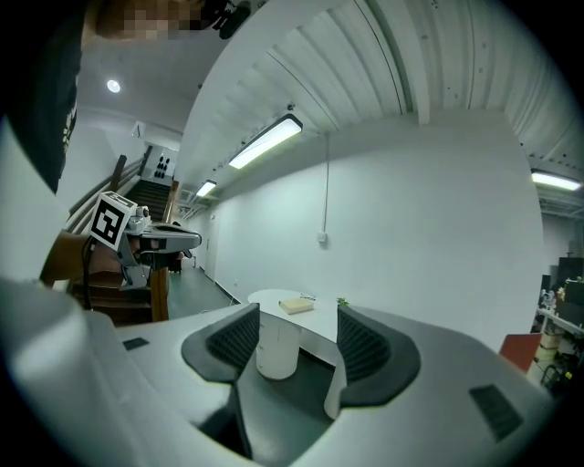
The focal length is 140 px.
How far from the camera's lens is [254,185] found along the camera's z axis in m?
2.499

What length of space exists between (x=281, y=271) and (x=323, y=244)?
2.184 ft

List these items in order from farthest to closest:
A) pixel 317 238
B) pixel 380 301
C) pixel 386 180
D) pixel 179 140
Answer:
pixel 179 140, pixel 317 238, pixel 386 180, pixel 380 301

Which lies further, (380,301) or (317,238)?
(317,238)

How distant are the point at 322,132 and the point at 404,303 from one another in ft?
6.585

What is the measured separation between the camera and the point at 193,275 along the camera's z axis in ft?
12.405

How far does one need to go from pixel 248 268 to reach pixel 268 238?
70.0 centimetres

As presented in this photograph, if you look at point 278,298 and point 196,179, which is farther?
point 196,179

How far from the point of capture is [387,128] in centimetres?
100.0

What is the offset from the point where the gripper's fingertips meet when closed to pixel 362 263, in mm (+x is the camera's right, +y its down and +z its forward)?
(592, 185, 962)

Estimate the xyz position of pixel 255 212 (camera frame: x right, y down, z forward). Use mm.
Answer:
(-654, -378, 2318)

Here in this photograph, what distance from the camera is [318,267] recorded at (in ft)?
4.433

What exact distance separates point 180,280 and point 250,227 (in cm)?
278.3

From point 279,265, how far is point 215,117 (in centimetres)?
206.4

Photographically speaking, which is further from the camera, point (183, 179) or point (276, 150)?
point (183, 179)

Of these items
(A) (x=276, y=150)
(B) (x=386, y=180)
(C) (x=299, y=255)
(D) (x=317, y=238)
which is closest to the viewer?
(B) (x=386, y=180)

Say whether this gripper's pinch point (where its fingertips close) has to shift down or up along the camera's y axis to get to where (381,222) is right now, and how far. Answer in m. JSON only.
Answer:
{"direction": "up", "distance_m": 0.157}

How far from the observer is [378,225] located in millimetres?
1025

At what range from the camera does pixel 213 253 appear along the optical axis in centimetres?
357.7

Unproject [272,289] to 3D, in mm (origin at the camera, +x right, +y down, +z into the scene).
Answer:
(-213, 571, 1368)

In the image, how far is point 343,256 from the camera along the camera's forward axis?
1191 mm

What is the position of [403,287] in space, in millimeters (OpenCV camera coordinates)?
(822, 393, 821)

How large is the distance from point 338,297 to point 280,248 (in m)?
0.927

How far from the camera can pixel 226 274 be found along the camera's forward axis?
280.7cm

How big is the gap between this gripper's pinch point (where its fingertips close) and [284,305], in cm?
95.2

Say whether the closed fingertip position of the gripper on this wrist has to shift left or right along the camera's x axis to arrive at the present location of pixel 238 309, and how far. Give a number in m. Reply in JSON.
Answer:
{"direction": "left", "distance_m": 0.034}

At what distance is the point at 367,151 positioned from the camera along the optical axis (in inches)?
44.79
